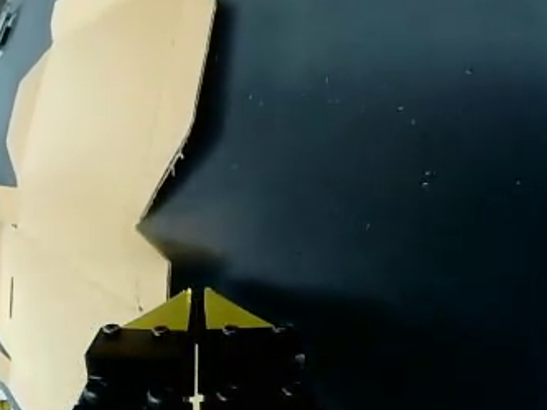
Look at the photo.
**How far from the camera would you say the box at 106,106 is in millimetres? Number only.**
175

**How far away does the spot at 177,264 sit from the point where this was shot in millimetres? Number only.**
137

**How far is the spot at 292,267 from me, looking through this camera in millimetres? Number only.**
110

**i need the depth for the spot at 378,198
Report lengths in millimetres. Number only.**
98

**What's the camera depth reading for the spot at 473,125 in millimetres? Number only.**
84

